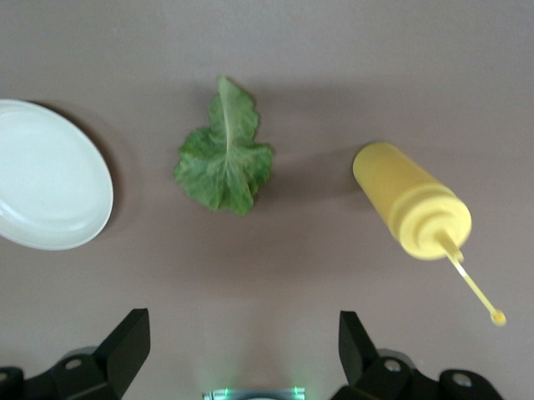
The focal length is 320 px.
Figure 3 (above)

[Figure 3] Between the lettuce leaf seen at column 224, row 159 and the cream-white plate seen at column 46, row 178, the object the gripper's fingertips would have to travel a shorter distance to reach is the lettuce leaf.
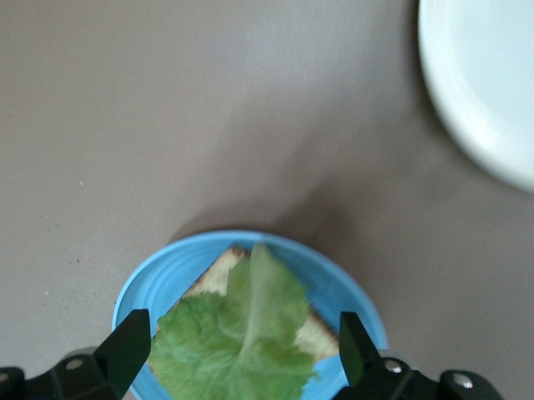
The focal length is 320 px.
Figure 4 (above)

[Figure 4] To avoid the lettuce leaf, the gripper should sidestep right.
